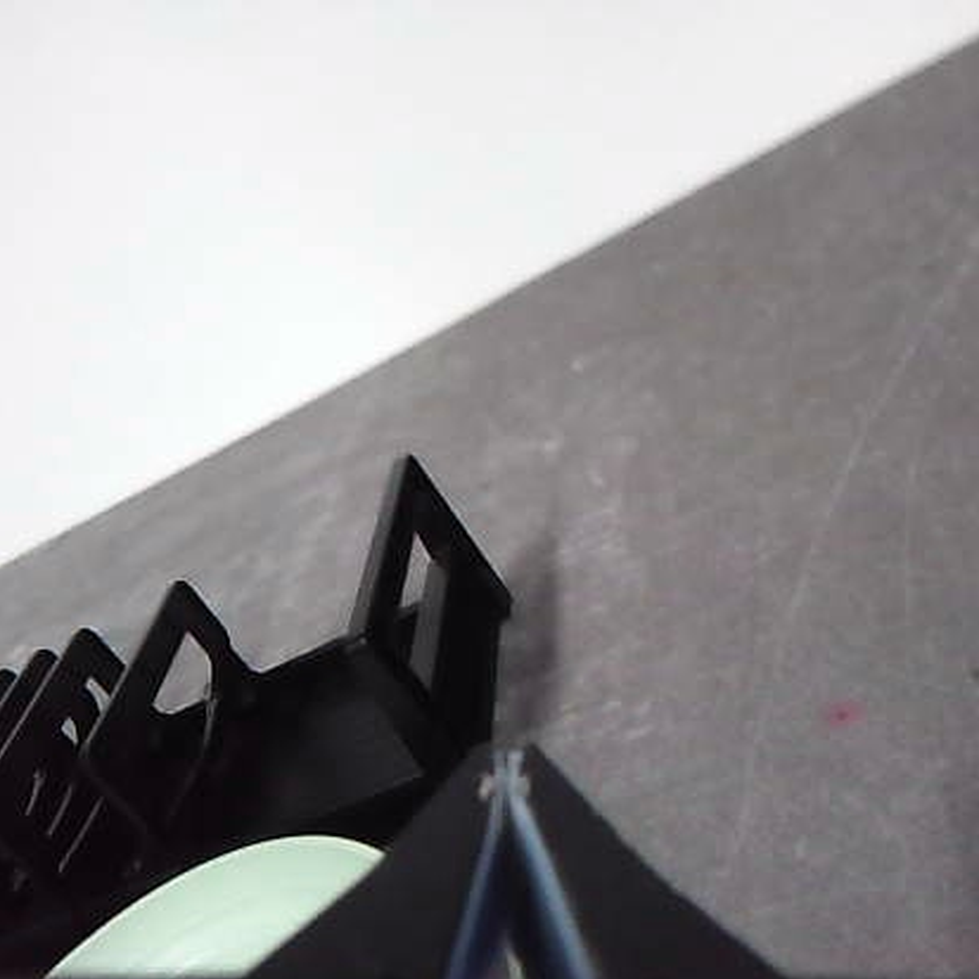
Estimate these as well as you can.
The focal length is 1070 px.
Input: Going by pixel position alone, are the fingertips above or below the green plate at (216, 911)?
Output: The fingertips appear above the green plate at (216, 911) in the picture.
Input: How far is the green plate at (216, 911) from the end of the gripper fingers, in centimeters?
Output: The green plate at (216, 911) sits 20.7 cm from the gripper's fingertips.
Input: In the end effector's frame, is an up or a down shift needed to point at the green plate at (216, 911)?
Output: To aim directly at the green plate at (216, 911), the end effector must shift, in its own frame, down.
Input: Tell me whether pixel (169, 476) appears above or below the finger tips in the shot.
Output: In the shot, pixel (169, 476) is above the finger tips.
